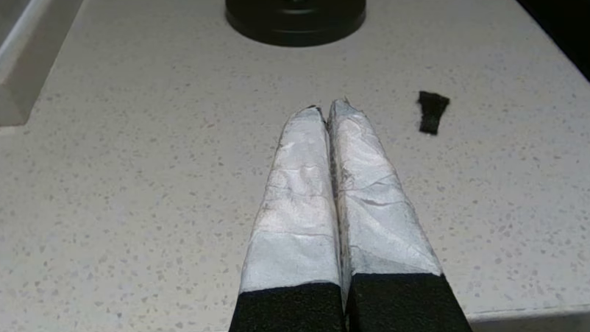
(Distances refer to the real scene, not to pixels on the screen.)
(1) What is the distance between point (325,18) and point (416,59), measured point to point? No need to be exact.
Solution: 93 mm
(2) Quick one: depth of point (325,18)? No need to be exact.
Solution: 444 mm
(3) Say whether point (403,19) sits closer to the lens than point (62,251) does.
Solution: no
